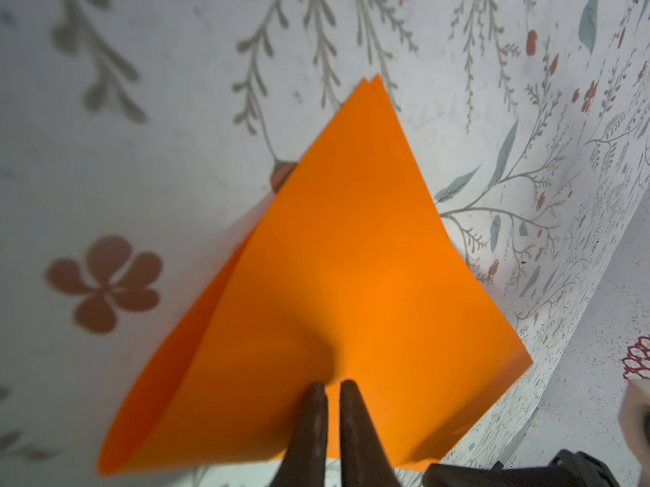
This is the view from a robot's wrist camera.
how far left or right do the fingers have to go to be in line with the sheet located at (349, 274)
Use m.
Answer: 0.005 m right.
Which vertical adjustment, up or down in the camera picture, aims the jaws straight at the sheet located at (349, 274)?
(A) up (B) down
Answer: (A)
What is the depth gap between the gripper fingertips and the sheet located at (349, 274), along the approach direction only (m)?
Answer: 0.010 m.
